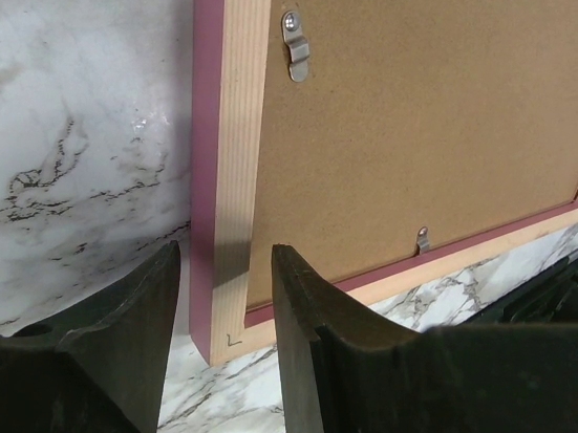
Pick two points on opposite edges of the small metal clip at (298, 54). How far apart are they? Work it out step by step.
True size ~ 2.3 cm
Opposite edges: (290, 10), (303, 81)
Apparent size = sqrt((303 - 290)**2 + (81 - 10)**2) = 72 px
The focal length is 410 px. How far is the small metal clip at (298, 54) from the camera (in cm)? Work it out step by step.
Distance = focal length * true size / apparent size = 410 * 2.3 / 72 = 13.1 cm
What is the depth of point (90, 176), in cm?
13.0
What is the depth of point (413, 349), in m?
0.036
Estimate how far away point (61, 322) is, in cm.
7.9
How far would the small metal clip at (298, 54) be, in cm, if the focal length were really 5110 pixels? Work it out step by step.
Distance = focal length * true size / apparent size = 5110 * 2.3 / 72 = 163.2 cm
